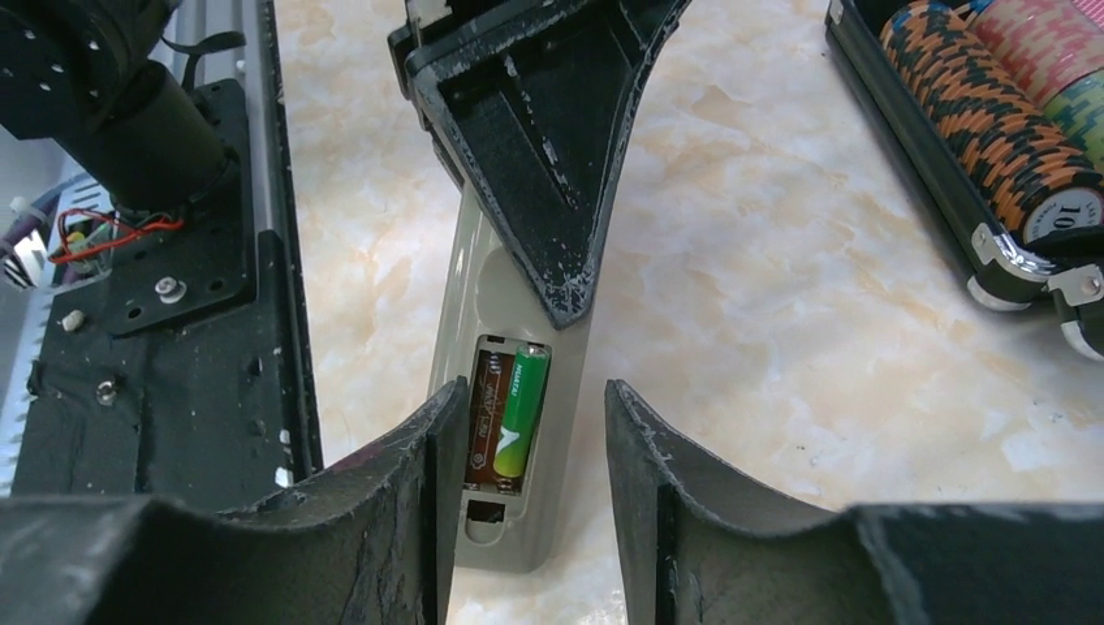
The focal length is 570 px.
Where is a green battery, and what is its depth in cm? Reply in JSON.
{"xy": [530, 363], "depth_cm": 17.3}
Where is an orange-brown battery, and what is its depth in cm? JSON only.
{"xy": [496, 363], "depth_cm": 17.4}
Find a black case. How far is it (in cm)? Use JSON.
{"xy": [1017, 276], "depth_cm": 20.0}
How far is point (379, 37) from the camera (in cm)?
40.4
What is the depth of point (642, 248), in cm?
26.8
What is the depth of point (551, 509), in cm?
18.7
